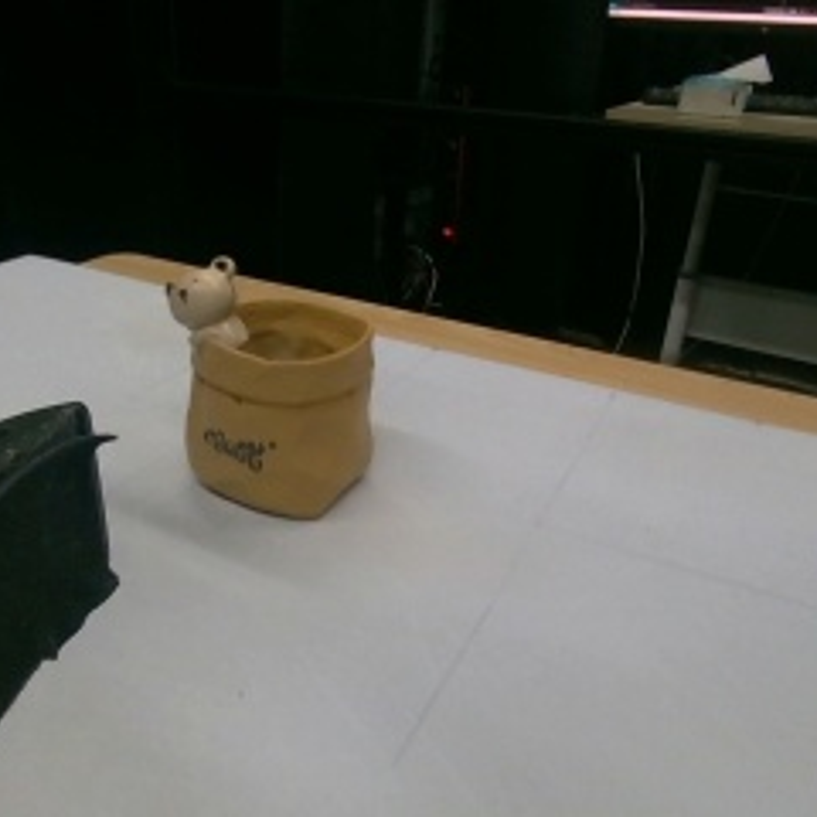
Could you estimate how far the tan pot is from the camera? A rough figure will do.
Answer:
0.30 meters
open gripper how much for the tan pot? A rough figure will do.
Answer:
0.08 meters
